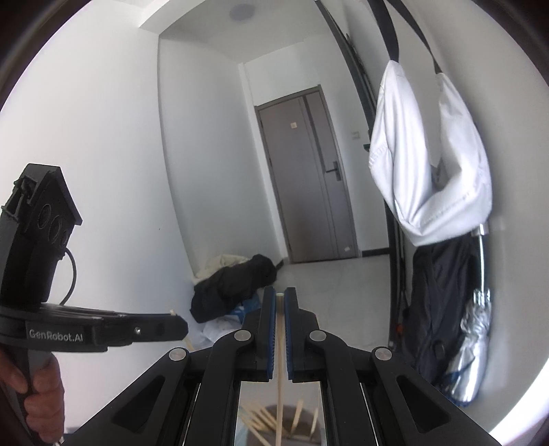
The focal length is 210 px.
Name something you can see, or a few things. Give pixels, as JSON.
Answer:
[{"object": "holder", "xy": [274, 429]}]

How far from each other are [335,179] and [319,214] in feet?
1.428

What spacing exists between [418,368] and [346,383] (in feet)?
1.275

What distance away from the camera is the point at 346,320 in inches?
50.36

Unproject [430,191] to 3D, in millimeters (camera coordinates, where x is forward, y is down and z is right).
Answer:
(261, -71, 232)

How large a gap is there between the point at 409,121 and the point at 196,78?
1.974 m

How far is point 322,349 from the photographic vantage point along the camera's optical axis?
7.1 centimetres

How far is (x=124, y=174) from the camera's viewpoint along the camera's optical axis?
863 millimetres

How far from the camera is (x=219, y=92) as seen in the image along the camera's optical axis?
1.717m

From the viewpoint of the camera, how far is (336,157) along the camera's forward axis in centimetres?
211.5

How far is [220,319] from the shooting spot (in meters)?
1.231

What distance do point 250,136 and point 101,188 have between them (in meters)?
1.844

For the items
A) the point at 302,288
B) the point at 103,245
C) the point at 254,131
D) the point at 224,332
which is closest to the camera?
the point at 103,245

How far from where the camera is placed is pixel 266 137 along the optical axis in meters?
2.330

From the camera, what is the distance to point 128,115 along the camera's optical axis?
0.839 metres

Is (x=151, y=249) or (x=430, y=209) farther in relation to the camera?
(x=151, y=249)

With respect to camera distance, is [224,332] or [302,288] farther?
[302,288]

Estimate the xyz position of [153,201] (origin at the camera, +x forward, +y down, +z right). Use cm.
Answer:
(104.3, -20.8, -72.6)
